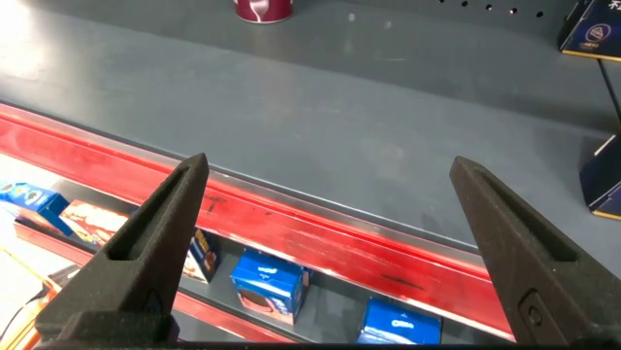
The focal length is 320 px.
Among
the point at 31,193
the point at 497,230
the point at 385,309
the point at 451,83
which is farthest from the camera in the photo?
the point at 31,193

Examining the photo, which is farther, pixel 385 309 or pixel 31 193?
pixel 31 193

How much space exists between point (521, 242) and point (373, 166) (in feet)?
0.442

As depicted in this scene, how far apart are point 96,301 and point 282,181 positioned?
145 millimetres

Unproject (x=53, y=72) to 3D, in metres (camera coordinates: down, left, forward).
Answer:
(-0.084, 0.213, 0.271)

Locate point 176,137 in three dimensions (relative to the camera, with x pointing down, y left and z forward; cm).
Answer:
(-2.5, 9.1, 22.6)

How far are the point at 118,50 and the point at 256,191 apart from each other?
20.5 cm

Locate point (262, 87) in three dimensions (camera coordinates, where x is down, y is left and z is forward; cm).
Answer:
(-7.0, 3.6, 26.2)

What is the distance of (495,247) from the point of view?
3.71 inches

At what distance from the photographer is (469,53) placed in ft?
0.974

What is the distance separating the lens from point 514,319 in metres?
0.086

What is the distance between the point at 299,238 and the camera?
0.205 m

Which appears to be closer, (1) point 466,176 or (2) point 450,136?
(1) point 466,176

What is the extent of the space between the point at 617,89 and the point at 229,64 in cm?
33.5

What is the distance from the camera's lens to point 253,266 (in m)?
0.448

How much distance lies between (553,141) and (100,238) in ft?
2.047

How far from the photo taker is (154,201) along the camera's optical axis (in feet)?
0.304

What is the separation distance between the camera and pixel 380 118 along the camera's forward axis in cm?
24.3

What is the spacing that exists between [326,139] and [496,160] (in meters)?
0.118

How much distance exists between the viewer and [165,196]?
0.321 ft

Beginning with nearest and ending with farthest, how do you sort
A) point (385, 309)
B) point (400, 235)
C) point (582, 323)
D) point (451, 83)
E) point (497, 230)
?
point (582, 323) < point (497, 230) < point (400, 235) < point (451, 83) < point (385, 309)

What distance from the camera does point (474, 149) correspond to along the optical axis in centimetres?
22.5

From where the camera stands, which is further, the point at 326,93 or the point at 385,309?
the point at 385,309
